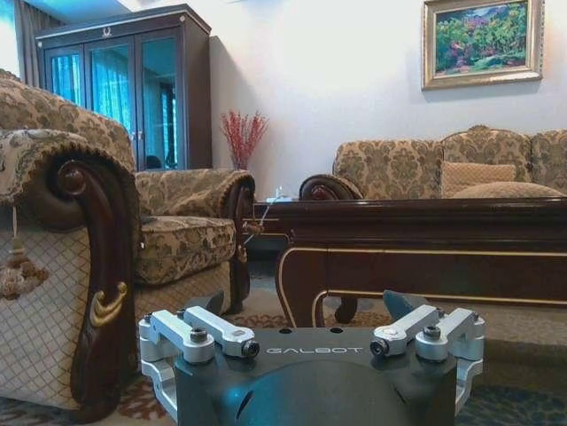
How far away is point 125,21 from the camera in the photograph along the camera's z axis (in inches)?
110.68

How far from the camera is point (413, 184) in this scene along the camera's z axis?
93.00 inches

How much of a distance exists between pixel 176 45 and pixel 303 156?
1323mm

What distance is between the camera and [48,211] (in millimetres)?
691

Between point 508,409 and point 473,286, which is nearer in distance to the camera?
point 473,286

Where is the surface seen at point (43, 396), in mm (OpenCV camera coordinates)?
(-527, 391, 759)

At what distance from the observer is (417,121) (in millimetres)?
2639

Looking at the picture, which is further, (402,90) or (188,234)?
(402,90)

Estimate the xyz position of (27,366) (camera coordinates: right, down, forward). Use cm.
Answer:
(-57.3, 33.0, 77.1)

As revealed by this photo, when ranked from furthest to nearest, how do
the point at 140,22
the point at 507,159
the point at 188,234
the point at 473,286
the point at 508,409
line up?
the point at 140,22 > the point at 507,159 > the point at 188,234 > the point at 508,409 > the point at 473,286

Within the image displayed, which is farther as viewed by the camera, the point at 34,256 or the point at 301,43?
the point at 301,43

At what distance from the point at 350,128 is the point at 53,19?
3.030 meters

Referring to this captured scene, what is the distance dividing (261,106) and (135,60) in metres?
1.079

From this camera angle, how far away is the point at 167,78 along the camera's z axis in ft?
9.201

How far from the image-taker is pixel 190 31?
2.790 metres

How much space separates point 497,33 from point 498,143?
0.858 m

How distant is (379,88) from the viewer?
270.5 centimetres

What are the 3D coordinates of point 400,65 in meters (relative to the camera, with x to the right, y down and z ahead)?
(0.891, -1.166, 2.658)

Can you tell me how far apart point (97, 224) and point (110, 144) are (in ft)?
3.129

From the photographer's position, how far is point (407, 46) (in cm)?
264.0

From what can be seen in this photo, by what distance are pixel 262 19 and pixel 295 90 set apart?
68.5cm

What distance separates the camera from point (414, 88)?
2638mm

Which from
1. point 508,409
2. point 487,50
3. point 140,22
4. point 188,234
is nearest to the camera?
point 508,409
